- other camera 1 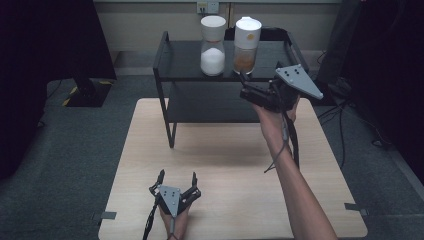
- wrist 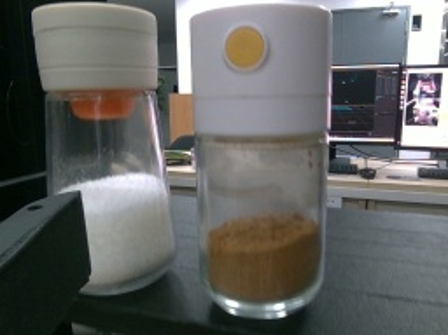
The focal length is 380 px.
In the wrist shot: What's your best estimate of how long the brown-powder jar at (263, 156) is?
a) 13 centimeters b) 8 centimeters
a) 13 centimeters
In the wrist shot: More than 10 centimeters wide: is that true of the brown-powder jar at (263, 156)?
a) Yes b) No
b) No
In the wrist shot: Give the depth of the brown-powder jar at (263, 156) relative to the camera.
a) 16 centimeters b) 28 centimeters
a) 16 centimeters
